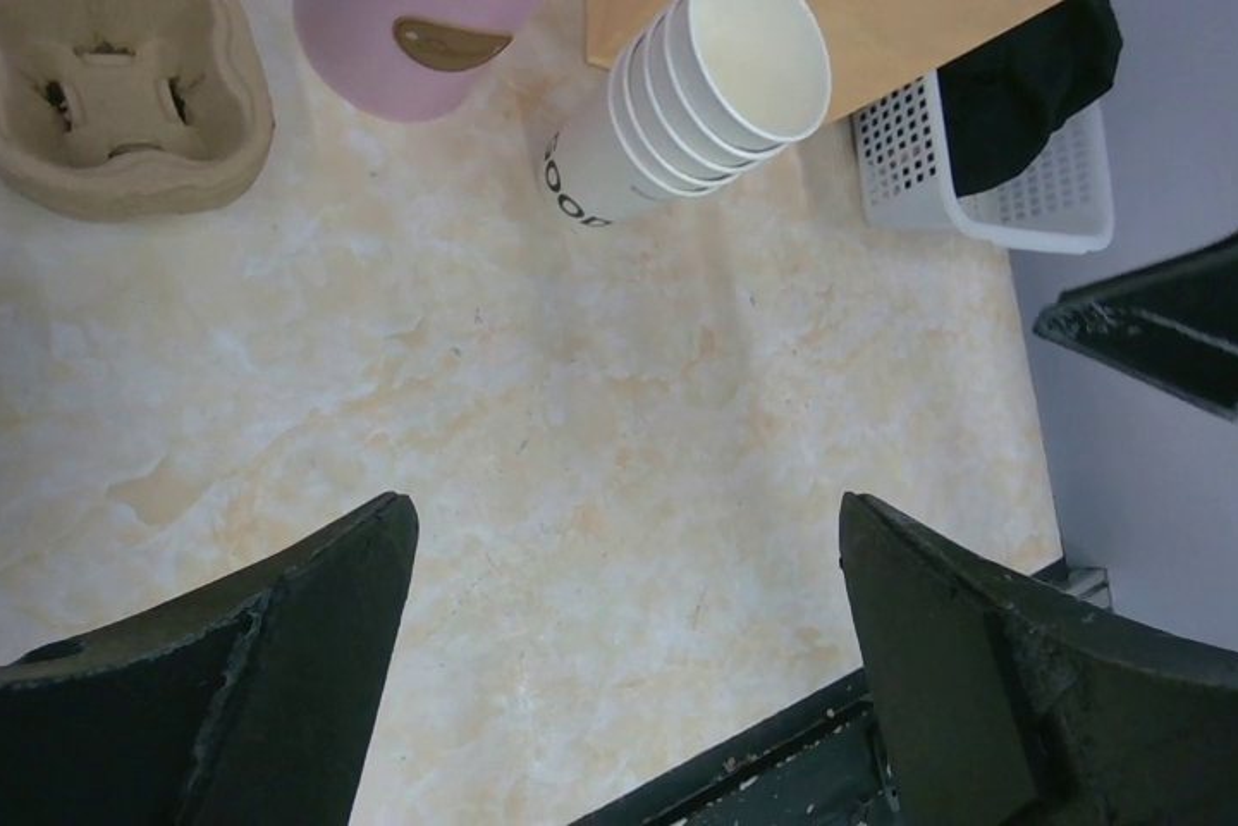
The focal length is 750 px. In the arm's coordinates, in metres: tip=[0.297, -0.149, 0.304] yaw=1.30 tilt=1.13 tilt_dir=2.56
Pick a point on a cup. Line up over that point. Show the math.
Cup: pixel (747, 43)
Spot straight below the gripper: (330, 528)
Gap right in the picture ≈ 0.145 m
Gap up in the picture ≈ 0.233 m
Picture right, in the arm's axes = (cos(yaw), sin(yaw)) = (cos(1.30), sin(1.30)) = (0.267, 0.964)
Picture up, in the arm's axes = (-sin(yaw), cos(yaw)) = (-0.964, 0.267)
Move = gap right × picture right + gap up × picture up = 0.145 × (0.267, 0.964) + 0.233 × (-0.964, 0.267) = (-0.186, 0.202) m
Goal = tip + move = (0.297, -0.149) + (-0.186, 0.202) = (0.111, 0.053) m
Distance to move = √((-0.186)² + 0.202²) = 0.275 m
Lined up before the move (within 0.02 m)? 0.275 ≥ 0.02, so no
